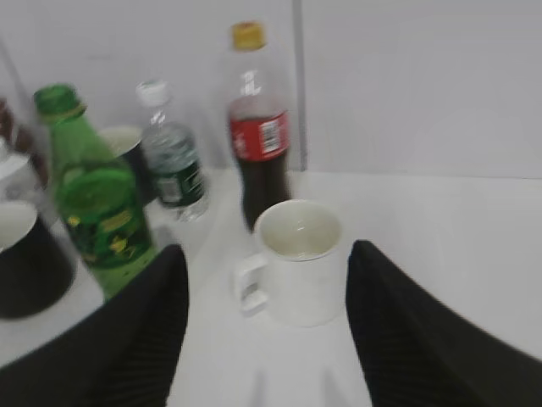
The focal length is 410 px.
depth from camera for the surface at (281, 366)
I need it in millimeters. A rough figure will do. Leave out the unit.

338

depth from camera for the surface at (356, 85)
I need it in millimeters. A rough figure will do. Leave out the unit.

478

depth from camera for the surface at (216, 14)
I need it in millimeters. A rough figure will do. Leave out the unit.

458

